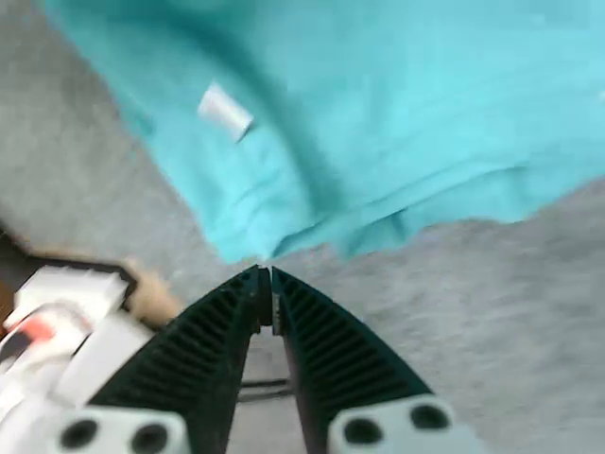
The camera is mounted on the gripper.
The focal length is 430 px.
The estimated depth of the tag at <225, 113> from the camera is 0.155 metres.
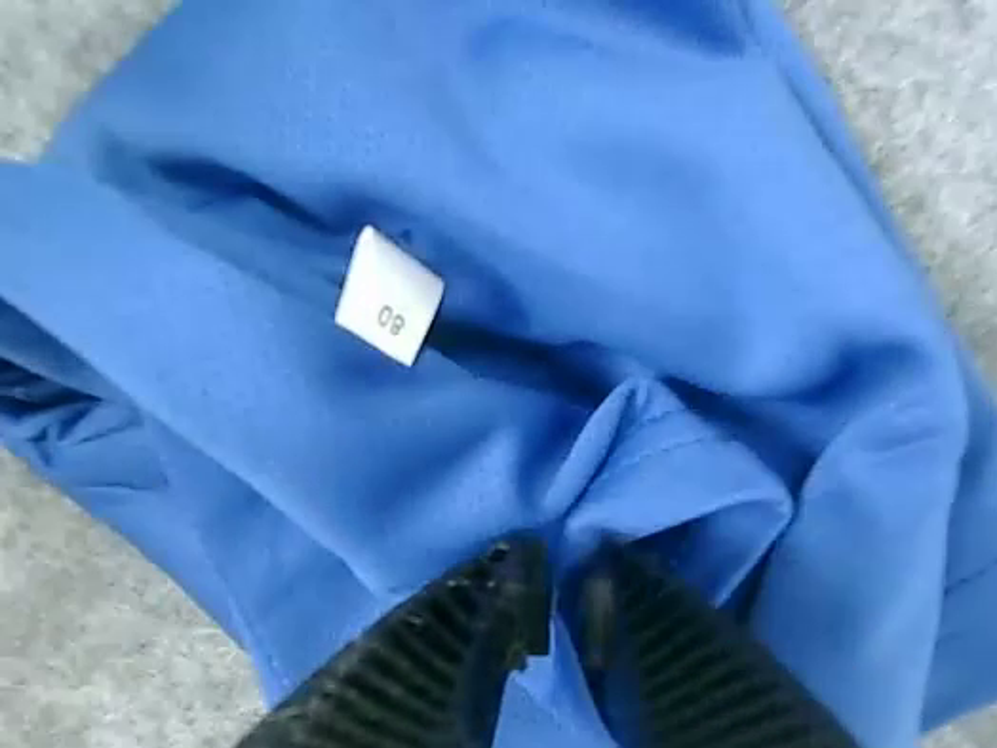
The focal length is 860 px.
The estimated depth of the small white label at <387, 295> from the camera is 0.117 metres.
